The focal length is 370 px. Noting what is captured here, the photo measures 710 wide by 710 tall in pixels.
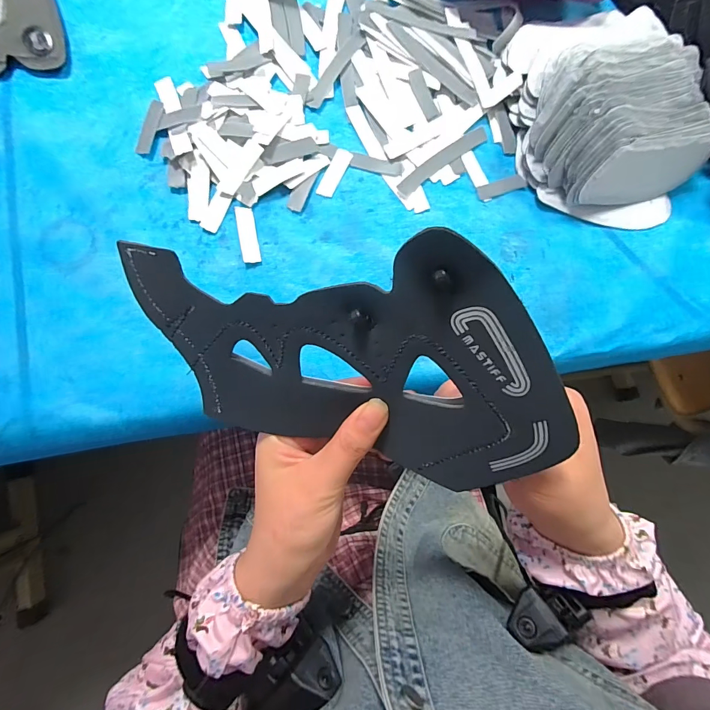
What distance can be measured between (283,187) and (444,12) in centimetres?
22.6

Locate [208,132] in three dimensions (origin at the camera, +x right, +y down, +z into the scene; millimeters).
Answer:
(-112, -171, 284)

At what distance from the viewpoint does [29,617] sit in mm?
727

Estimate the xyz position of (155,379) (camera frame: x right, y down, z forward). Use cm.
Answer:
(-14.5, 1.8, 26.9)

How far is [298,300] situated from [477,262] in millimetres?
81

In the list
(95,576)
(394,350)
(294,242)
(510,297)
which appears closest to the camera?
(510,297)

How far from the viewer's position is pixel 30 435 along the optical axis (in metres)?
0.253

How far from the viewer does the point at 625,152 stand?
0.308 meters

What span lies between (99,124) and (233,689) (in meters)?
0.408

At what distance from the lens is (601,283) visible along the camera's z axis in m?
0.341

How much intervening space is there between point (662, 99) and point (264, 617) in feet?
1.599

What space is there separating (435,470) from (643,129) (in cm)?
33.9

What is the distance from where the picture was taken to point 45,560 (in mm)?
748

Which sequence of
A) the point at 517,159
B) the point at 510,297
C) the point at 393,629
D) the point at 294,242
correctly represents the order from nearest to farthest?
the point at 510,297
the point at 393,629
the point at 294,242
the point at 517,159

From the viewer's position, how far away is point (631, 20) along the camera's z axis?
334mm

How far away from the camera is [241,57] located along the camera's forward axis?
0.308 m

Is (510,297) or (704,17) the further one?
(704,17)

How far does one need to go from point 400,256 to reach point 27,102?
0.321 m

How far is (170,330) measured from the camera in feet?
0.626

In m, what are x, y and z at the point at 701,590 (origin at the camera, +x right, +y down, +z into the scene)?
(1.231, 0.836, 1.311)

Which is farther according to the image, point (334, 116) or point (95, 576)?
point (95, 576)

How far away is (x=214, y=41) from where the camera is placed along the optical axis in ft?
1.000

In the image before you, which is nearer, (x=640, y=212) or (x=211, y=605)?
(x=211, y=605)
